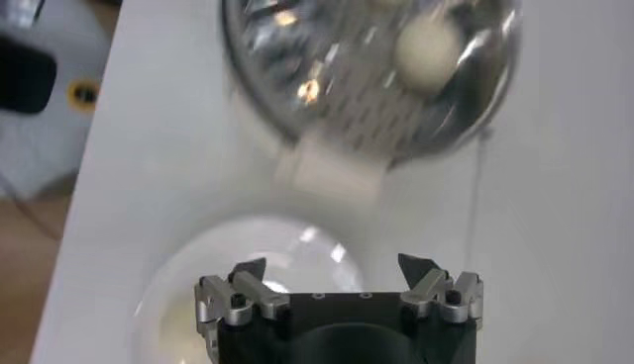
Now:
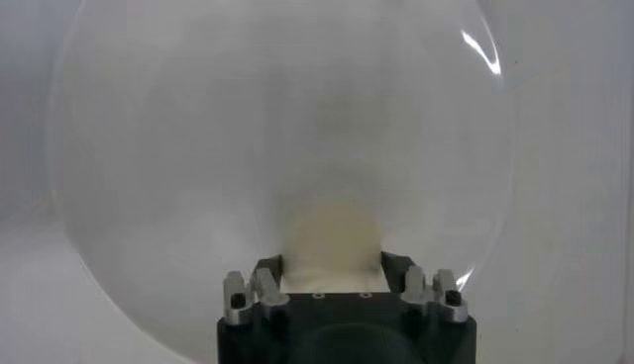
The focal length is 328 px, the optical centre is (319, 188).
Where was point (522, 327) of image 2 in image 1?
out of view
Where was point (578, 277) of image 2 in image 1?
out of view
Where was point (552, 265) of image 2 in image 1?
out of view
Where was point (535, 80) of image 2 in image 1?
hidden
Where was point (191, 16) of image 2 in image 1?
[216, 261]
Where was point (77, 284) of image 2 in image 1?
out of view
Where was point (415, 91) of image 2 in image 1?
hidden
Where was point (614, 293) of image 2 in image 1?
out of view
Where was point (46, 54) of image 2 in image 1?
[146, 266]
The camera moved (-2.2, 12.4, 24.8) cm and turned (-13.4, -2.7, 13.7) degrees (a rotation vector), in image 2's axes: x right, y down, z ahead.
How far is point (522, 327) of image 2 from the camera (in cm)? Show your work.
In image 1: out of view, so can't triangulate
Depth by eye ≈ 31.0 cm
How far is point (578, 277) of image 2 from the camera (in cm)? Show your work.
In image 1: out of view, so can't triangulate
Depth by eye ≈ 32.7 cm
